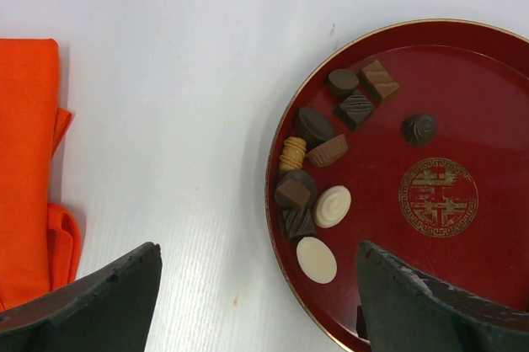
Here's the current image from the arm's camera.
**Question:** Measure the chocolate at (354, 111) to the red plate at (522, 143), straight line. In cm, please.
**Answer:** Just about 15.7cm.

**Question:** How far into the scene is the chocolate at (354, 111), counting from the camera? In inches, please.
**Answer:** About 12.2in from the camera.

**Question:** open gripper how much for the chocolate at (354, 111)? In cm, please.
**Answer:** roughly 2.8cm

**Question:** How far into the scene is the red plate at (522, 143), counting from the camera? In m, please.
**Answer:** Approximately 0.321m.

